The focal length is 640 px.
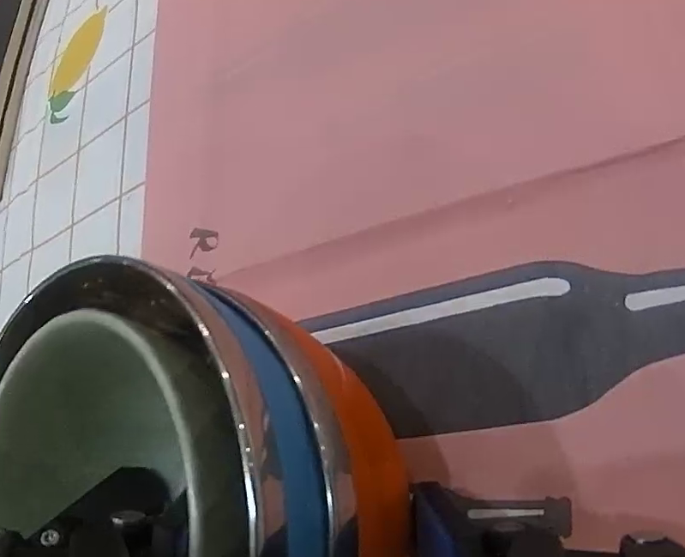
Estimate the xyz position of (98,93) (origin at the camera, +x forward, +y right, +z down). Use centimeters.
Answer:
(35.9, -14.5, -11.4)

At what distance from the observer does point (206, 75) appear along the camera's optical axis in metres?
0.293

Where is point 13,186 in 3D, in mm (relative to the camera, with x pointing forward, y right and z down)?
(413, -232, -70)

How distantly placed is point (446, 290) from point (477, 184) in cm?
3.4

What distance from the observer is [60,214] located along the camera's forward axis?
357 mm

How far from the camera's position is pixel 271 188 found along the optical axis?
248mm

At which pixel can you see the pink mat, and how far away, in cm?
(501, 65), 19.7 cm

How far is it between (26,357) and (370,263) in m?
0.113

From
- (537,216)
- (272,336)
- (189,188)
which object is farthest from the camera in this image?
(189,188)

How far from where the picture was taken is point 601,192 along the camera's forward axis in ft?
0.558

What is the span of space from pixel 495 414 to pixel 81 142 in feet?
0.972

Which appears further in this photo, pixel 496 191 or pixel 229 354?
pixel 496 191

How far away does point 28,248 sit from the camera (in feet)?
1.234

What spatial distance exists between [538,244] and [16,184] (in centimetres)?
37.2

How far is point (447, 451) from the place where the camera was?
183 mm

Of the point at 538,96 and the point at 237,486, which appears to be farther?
the point at 538,96

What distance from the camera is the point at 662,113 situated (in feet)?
0.533

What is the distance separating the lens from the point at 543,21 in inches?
7.50
